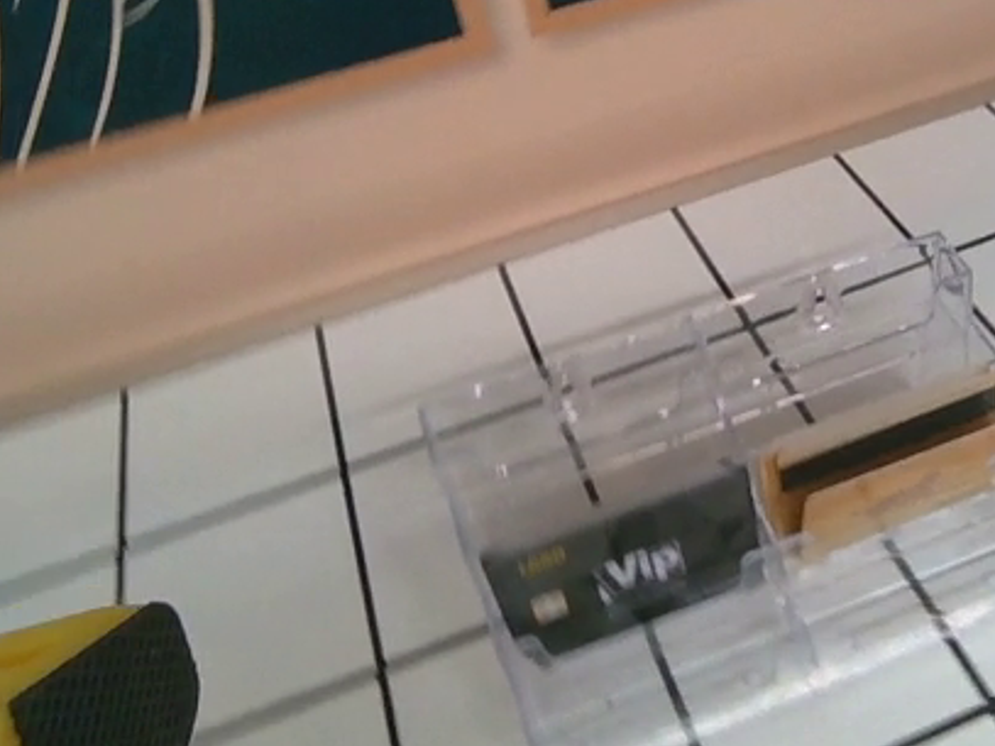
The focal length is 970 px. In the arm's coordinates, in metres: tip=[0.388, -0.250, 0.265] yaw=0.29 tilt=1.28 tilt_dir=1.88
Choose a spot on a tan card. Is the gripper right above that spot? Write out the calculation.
Tan card: at (893, 470)
Going straight down, the gripper lands: below the image
Offset right in the image ~ 0.069 m
Offset up in the image ~ 0.151 m
Image right, in the arm's axes = (cos(yaw), sin(yaw)) = (cos(0.29), sin(0.29)) = (0.958, 0.286)
Image up, in the arm's axes = (-sin(yaw), cos(yaw)) = (-0.286, 0.958)
Move = offset right * image right + offset up * image up = 0.069 * (0.958, 0.286) + 0.151 * (-0.286, 0.958) = (0.023, 0.164) m
New position = tip + move = (0.388, -0.250) + (0.023, 0.164) = (0.411, -0.086) m
Length of the move = sqrt(0.023**2 + 0.164**2) = 0.166 m
Lined up (within 0.02 m)? 0.166 >= 0.02, so no
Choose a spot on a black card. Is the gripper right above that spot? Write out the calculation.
Black card: at (627, 571)
Going straight down, the gripper lands: below the image
Offset right in the image ~ -0.021 m
Offset up in the image ~ 0.128 m
Image right, in the arm's axes = (cos(yaw), sin(yaw)) = (cos(0.29), sin(0.29)) = (0.958, 0.286)
Image up, in the arm's axes = (-sin(yaw), cos(yaw)) = (-0.286, 0.958)
Move = offset right * image right + offset up * image up = -0.021 * (0.958, 0.286) + 0.128 * (-0.286, 0.958) = (-0.057, 0.117) m
New position = tip + move = (0.388, -0.250) + (-0.057, 0.117) = (0.331, -0.133) m
Length of the move = sqrt((-0.057)**2 + 0.117**2) = 0.130 m
Lined up (within 0.02 m)? 0.130 >= 0.02, so no
